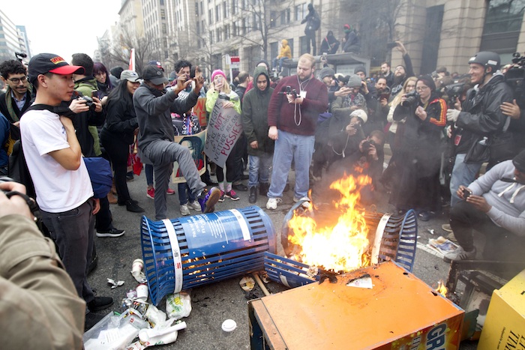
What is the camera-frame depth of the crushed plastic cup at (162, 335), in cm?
250.4
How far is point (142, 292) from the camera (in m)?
2.98
